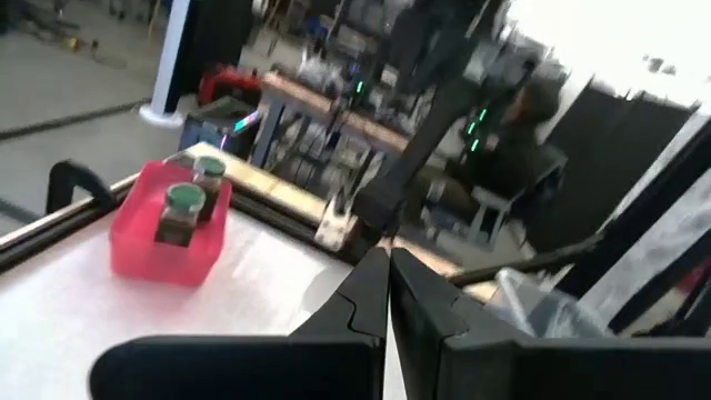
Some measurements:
* **the spot at pixel (111, 167) depth estimate (metres):** 1.94
* **distance from camera to the spot at pixel (209, 25) (metres):** 2.56
* **distance camera to the spot at pixel (159, 96) (metres):** 2.55
* **depth to the spot at pixel (404, 45) (metres):** 0.31
* **lens-to-spot at pixel (33, 350) distance (metres):** 0.33
* **depth of the spot at pixel (157, 121) (metres):** 2.54
* **range to the spot at pixel (659, 249) (metres):** 2.23
